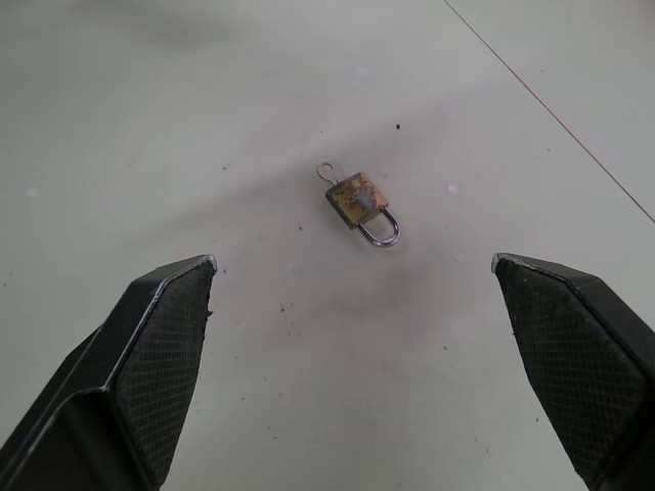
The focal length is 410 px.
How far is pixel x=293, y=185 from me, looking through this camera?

Around 208 millimetres.

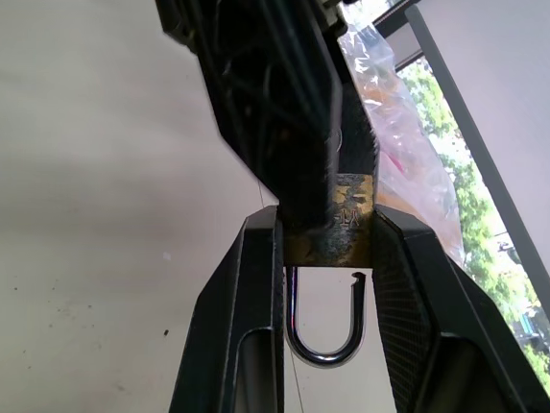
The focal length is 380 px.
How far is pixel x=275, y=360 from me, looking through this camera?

Around 64 millimetres.

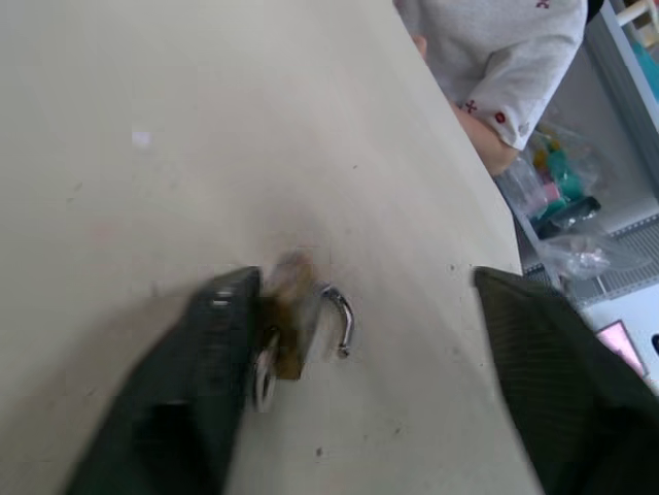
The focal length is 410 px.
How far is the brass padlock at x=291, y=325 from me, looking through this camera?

Around 95 millimetres.

